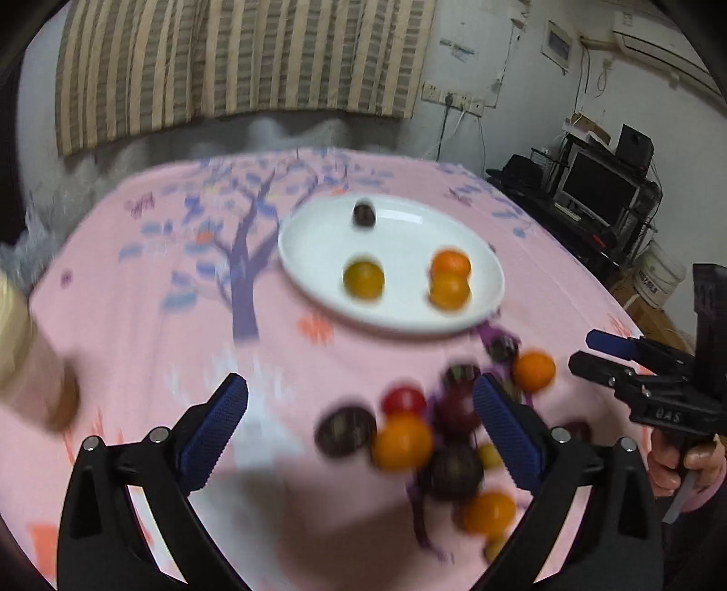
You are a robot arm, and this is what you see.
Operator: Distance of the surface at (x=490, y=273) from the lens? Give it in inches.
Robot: 12.0 in
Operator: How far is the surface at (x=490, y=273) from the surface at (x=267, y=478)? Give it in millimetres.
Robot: 304 mm
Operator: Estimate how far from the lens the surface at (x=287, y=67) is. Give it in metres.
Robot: 0.656 m
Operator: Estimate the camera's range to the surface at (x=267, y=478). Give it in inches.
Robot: 5.6 in
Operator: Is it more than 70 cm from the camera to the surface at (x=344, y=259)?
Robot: Nope
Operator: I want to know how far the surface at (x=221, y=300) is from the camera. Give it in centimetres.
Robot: 24.4 cm
